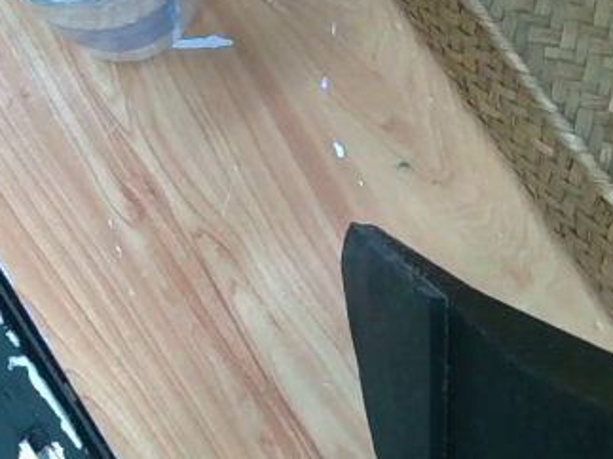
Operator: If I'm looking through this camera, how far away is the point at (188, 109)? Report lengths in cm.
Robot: Its depth is about 31 cm.
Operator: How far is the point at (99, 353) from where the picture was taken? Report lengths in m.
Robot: I'd estimate 0.32 m.
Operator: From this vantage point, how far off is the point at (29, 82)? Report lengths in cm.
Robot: I'd estimate 30 cm.
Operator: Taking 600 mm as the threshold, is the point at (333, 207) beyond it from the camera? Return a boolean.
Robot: False
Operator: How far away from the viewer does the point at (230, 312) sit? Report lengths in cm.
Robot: 32 cm or so.
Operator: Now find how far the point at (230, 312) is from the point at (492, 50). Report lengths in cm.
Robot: They're about 14 cm apart.
